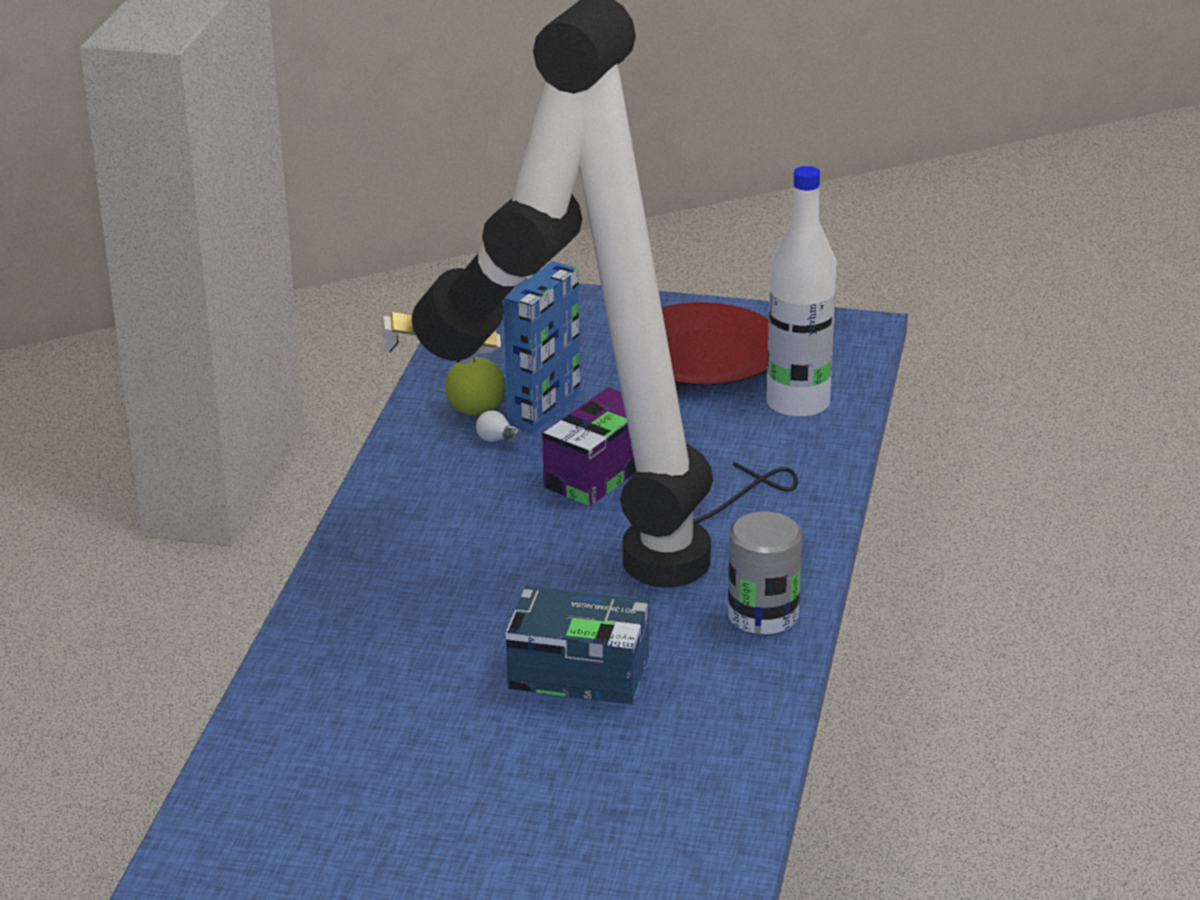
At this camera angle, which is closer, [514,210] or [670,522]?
[514,210]

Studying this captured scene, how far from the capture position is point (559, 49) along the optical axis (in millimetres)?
2394

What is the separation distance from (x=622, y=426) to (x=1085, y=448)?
204.3 cm

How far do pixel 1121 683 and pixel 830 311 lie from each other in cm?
138.0

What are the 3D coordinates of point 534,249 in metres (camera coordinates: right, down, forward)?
(-0.065, -0.198, 2.466)

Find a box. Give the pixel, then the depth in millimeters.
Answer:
(578,644), 2466 millimeters

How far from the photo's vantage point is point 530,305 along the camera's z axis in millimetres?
2842

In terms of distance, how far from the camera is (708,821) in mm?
2340

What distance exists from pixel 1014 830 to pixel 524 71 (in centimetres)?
211.7

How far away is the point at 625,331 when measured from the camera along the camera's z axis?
8.326ft

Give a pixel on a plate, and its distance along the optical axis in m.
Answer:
(715, 341), 3.105 m

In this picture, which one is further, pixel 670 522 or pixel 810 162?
pixel 810 162

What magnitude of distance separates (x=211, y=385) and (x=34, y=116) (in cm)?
88.5

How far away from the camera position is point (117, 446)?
4.683m

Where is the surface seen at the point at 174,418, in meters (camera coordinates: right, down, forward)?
(-0.727, -0.054, 4.271)

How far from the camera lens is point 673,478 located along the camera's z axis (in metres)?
2.609

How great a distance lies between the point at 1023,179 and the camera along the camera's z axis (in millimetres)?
5615

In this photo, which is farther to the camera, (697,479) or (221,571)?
(221,571)

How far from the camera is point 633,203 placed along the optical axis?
2.480 meters
